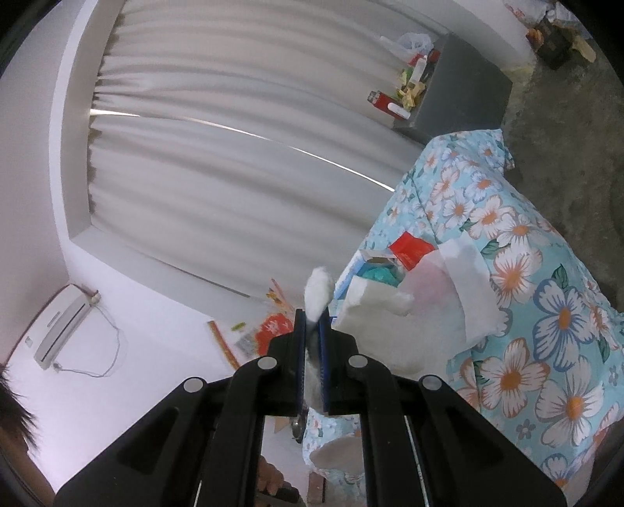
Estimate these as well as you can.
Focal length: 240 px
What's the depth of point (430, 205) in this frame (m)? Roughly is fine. 0.38 meters
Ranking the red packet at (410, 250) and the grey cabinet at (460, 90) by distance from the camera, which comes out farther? the grey cabinet
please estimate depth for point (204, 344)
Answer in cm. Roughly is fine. 154 centimeters
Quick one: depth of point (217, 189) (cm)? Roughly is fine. 135 centimeters
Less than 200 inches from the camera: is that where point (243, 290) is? yes
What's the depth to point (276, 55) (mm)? 931 millimeters
